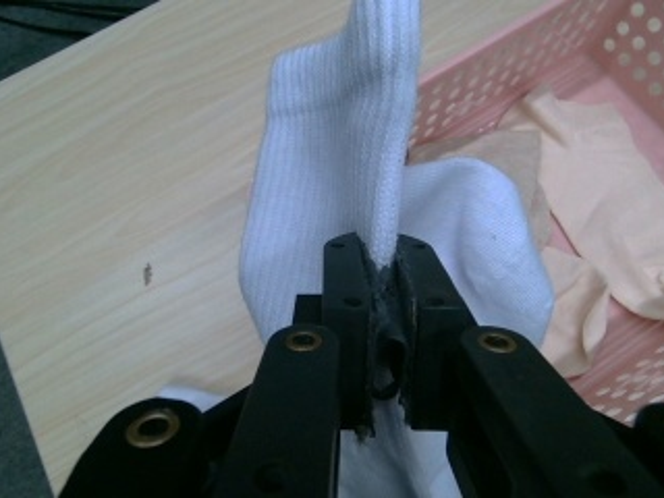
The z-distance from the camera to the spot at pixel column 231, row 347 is 0.303 meters.
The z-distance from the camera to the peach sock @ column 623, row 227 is 0.299 meters.
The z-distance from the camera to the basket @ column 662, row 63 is 0.296 meters.
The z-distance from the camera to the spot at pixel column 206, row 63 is 0.368 meters.
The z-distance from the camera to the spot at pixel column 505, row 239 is 0.149 meters.
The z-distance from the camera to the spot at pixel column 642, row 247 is 0.294 meters.
